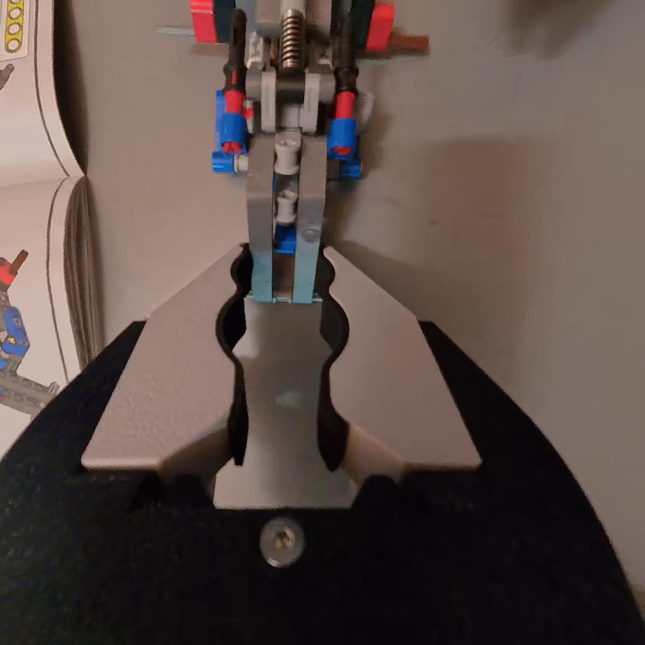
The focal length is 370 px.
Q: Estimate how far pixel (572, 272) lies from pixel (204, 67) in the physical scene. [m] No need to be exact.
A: Around 0.17 metres.
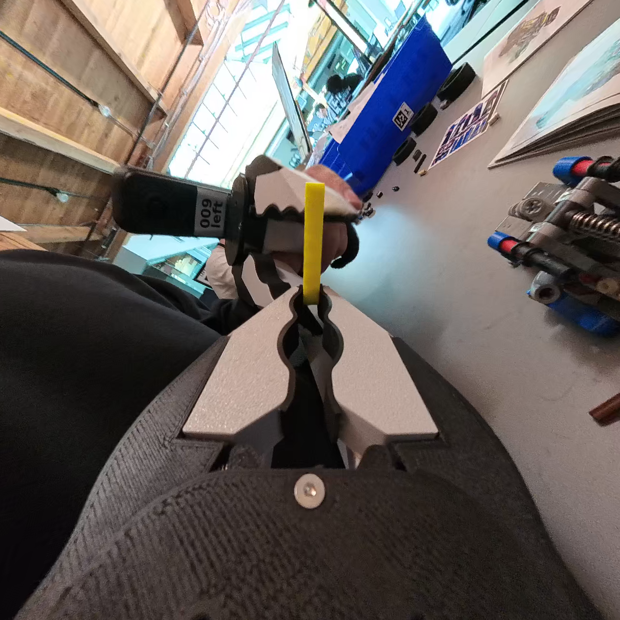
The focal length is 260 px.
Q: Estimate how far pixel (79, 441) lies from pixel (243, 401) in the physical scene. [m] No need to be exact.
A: Around 0.17 metres.
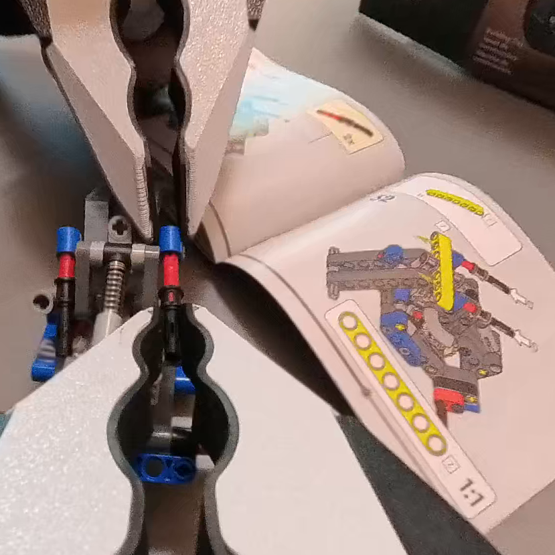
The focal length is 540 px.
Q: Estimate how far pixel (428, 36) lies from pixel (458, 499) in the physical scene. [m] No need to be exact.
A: Around 0.25 metres.
